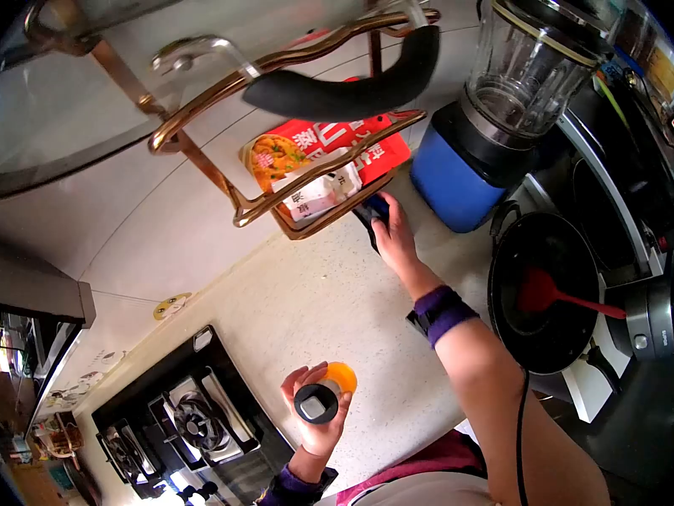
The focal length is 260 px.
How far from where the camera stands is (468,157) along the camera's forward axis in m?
0.336

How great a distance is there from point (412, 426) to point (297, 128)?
562 millimetres

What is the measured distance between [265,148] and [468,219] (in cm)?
36.8

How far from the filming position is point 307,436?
0.304 metres

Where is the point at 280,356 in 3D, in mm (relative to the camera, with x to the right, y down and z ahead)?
(-116, 210, 492)

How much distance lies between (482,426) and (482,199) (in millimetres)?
335

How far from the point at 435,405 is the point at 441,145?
49.1 cm

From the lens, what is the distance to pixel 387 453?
41.8 centimetres

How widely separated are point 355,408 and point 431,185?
45.5 centimetres

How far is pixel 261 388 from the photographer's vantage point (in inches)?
18.91

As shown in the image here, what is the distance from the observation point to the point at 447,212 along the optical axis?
1.543 feet

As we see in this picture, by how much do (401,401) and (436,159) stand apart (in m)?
0.459

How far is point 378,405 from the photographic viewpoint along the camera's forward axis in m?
0.448

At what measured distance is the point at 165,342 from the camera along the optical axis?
0.510 metres

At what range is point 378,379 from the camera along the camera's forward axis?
1.513ft

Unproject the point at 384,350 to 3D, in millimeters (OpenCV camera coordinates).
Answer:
(93, 188, 470)

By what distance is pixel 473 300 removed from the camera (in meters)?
0.458

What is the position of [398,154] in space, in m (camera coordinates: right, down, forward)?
(0.078, -0.125, 0.308)
